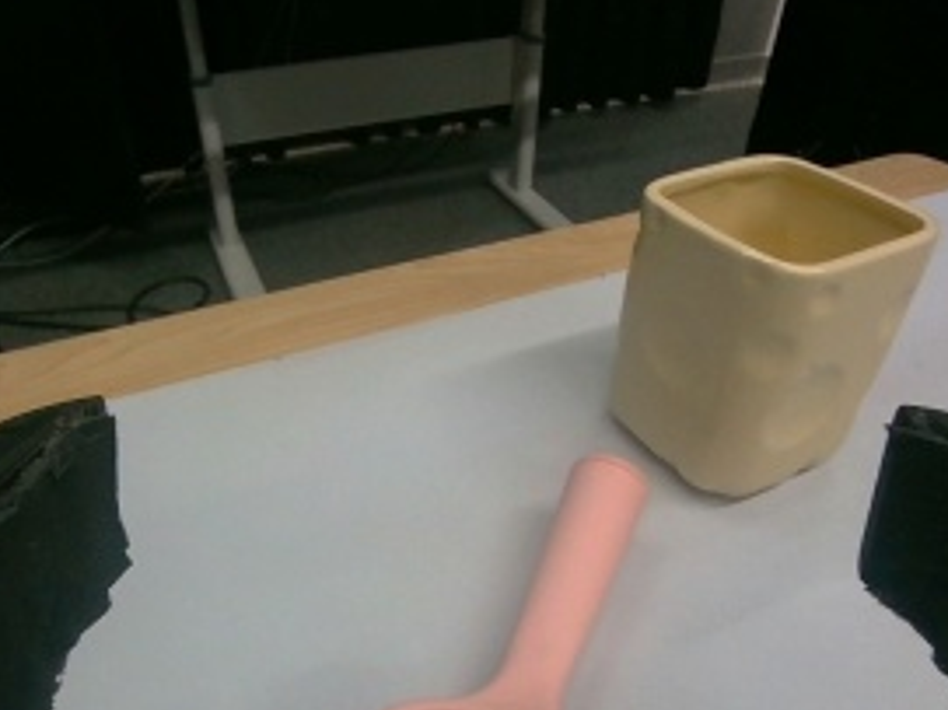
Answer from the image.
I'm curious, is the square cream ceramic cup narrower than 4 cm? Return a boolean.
false
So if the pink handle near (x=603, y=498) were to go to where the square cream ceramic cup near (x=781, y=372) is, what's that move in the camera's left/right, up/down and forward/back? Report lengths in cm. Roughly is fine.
right 6 cm; up 4 cm; back 1 cm
